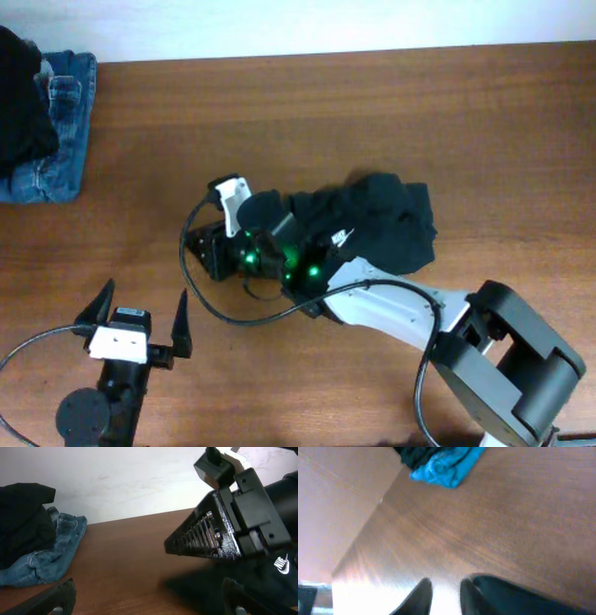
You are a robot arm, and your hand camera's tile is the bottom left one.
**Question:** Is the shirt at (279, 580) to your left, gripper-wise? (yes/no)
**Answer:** no

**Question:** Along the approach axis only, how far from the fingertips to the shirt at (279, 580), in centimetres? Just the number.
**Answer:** 15.1

